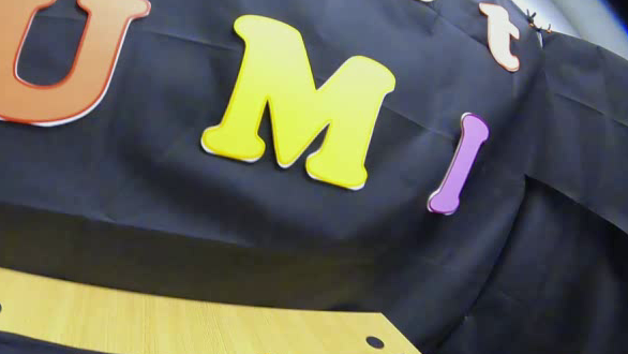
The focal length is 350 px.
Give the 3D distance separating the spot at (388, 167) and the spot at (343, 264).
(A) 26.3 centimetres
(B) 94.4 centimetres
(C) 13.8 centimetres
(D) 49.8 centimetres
A
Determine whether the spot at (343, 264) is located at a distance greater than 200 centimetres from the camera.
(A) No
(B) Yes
A
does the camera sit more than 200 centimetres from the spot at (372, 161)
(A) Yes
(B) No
B
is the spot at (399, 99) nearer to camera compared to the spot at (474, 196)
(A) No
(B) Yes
B
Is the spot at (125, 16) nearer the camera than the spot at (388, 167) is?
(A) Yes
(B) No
A
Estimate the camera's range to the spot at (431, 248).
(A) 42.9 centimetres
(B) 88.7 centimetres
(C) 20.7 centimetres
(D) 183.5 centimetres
B
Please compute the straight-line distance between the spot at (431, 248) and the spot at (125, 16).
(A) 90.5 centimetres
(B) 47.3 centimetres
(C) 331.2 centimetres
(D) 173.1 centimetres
A
